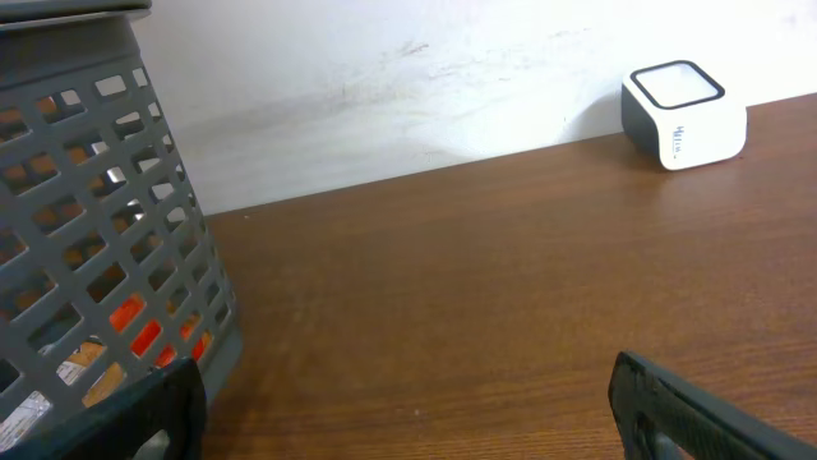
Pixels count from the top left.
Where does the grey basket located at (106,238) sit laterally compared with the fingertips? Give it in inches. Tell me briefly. About 7.0 inches to the left, I think.
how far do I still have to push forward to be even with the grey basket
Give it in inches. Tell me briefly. Looks like 5.7 inches.
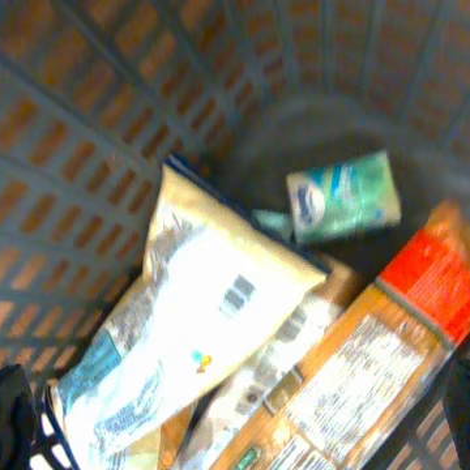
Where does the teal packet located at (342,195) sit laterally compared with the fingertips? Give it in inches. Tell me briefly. About 2.9 inches to the right, I think.
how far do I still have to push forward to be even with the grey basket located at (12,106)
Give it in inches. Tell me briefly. Looks like 4.5 inches.
